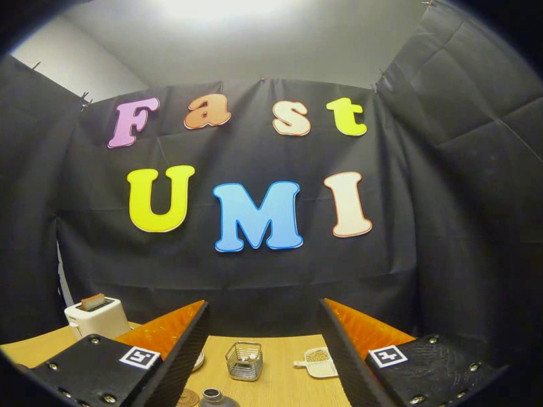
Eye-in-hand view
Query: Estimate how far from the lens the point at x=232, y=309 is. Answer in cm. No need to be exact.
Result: 75 cm
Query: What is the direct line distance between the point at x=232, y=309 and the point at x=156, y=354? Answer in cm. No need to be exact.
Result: 80 cm
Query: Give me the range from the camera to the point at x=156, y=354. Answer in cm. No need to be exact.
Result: 6 cm
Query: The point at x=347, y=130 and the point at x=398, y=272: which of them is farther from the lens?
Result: the point at x=347, y=130
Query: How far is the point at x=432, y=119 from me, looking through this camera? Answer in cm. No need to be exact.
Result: 60 cm
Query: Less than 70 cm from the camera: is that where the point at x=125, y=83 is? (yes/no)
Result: no
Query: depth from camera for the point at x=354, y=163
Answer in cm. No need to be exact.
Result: 89 cm
